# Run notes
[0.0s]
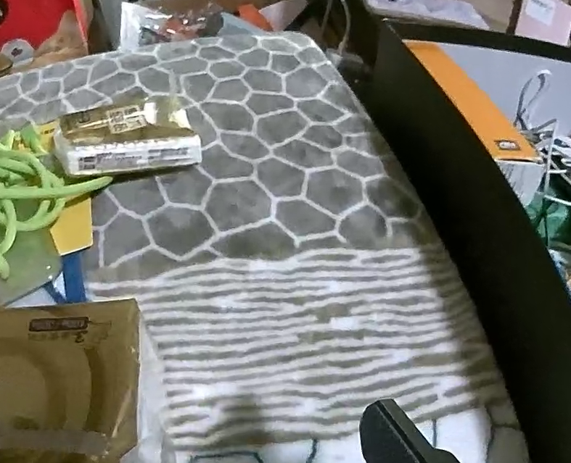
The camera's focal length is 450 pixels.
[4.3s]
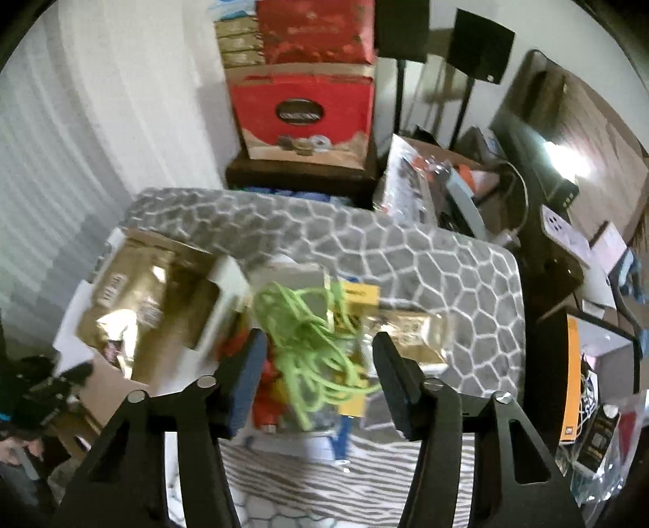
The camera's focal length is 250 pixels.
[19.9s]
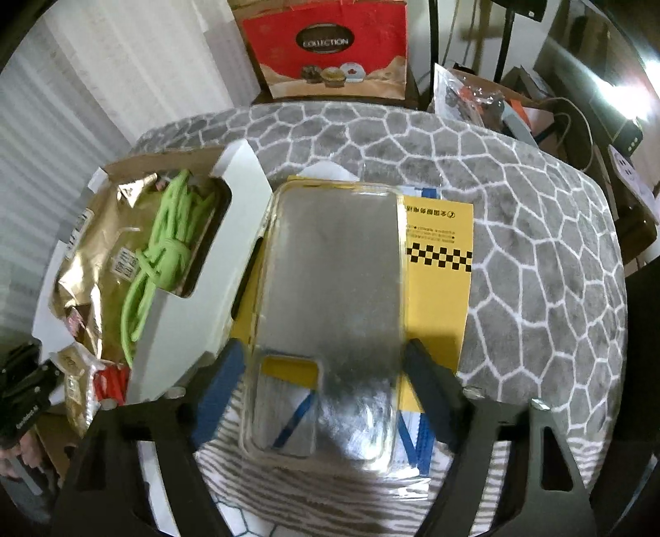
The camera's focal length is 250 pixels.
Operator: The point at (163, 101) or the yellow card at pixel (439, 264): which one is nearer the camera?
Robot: yellow card at pixel (439, 264)
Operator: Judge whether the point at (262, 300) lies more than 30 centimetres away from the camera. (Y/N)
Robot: N.
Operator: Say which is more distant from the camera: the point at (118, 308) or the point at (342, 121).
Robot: point at (342, 121)
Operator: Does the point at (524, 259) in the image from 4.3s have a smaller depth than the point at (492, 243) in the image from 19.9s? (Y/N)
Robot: N.
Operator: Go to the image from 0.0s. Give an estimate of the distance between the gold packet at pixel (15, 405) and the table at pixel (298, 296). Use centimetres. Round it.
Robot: 13
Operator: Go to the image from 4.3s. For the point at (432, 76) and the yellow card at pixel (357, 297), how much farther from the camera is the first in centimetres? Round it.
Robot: 42
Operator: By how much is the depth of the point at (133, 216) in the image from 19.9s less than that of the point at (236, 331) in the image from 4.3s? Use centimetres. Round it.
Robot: 9
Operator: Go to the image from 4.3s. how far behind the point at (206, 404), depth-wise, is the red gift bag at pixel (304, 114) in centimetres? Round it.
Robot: 44
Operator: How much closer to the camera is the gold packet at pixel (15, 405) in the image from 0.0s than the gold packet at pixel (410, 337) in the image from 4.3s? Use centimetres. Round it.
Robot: 9
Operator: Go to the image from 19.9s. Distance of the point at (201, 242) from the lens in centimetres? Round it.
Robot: 10
